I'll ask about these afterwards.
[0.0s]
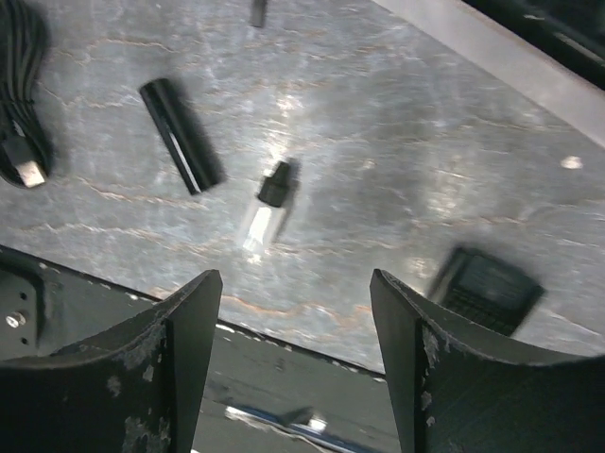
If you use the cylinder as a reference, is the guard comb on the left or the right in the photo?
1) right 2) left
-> 1) right
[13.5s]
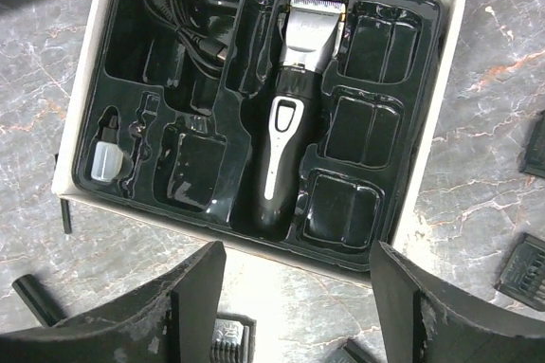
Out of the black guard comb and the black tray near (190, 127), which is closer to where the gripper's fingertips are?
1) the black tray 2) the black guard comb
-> 1) the black tray
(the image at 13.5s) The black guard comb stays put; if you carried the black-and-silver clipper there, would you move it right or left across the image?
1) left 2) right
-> 2) right
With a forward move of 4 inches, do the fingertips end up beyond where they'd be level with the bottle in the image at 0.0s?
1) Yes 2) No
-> 1) Yes
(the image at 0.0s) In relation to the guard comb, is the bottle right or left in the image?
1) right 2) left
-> 2) left
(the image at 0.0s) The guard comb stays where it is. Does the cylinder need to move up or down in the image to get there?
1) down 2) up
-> 1) down
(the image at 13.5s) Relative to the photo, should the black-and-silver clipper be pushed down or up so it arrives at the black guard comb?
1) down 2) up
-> 1) down
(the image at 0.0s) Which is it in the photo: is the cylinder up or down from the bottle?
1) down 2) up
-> 2) up
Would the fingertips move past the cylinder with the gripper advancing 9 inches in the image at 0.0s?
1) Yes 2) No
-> 1) Yes
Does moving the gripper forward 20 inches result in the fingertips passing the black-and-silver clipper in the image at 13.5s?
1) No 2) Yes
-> 2) Yes
